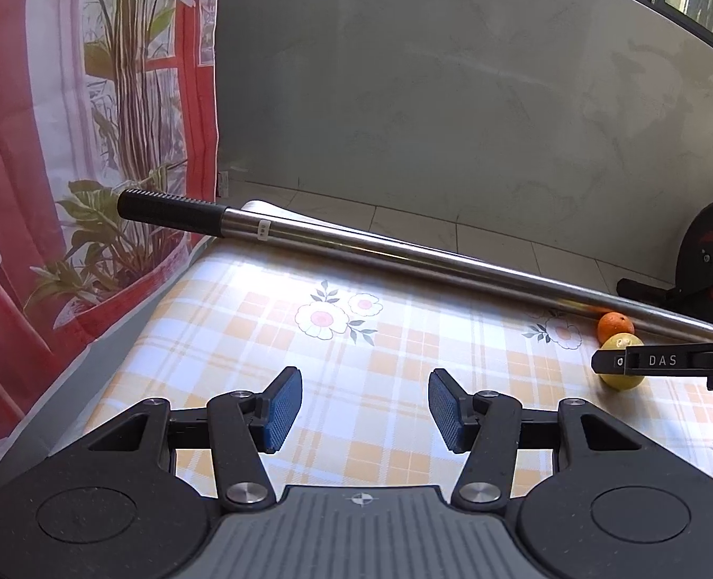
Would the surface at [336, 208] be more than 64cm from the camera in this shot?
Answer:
Yes
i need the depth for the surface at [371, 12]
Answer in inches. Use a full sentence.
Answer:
From the lens, the surface at [371, 12] is about 39.1in away.
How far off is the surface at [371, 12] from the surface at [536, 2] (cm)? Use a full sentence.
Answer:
The distance from the surface at [536, 2] to the surface at [371, 12] is 51.0cm.
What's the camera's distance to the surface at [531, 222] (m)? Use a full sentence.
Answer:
The distance between the lens and the surface at [531, 222] is 1.340m.
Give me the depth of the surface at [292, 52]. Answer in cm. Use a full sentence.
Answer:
The surface at [292, 52] has a depth from the camera of 111.3cm.
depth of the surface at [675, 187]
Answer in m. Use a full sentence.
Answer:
The distance from the camera to the surface at [675, 187] is 1.090m.
